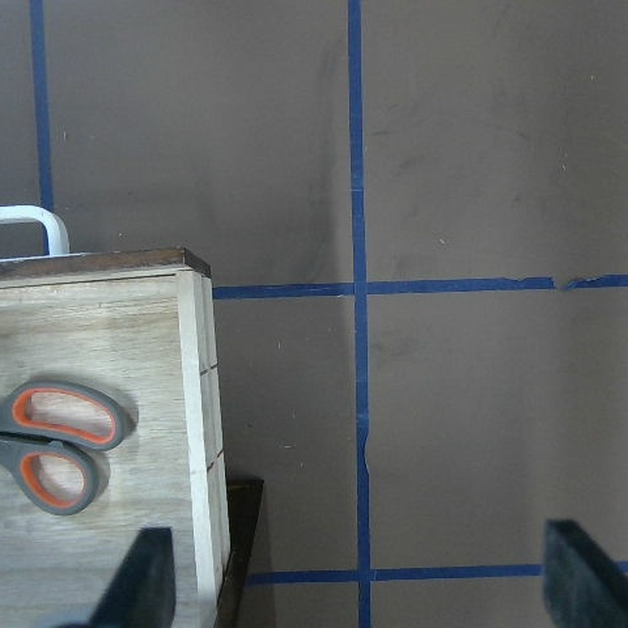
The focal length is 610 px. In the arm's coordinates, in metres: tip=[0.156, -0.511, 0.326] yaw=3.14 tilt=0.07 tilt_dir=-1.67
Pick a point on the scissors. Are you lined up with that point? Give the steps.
Scissors: at (32, 432)
Where the gripper would land: (325, 374)
Error right in the picture ≈ -0.178 m
Error up in the picture ≈ -0.014 m
Picture right, in the arm's axes = (cos(yaw), sin(yaw)) = (cos(3.14), sin(3.14)) = (-1.000, 0.002)
Picture up, in the arm's axes = (-sin(yaw), cos(yaw)) = (-0.002, -1.000)
Move = error right * picture right + error up * picture up = -0.178 * (-1.000, 0.002) + (-0.014) * (-0.002, -1.000) = (0.178, 0.014) m
Target = tip + move = (0.156, -0.511) + (0.178, 0.014) = (0.334, -0.497) m
Length of the move = sqrt(0.178^2 + 0.014^2) = 0.179 m
Lined up (within 0.02 m)? 0.179 >= 0.02, so no
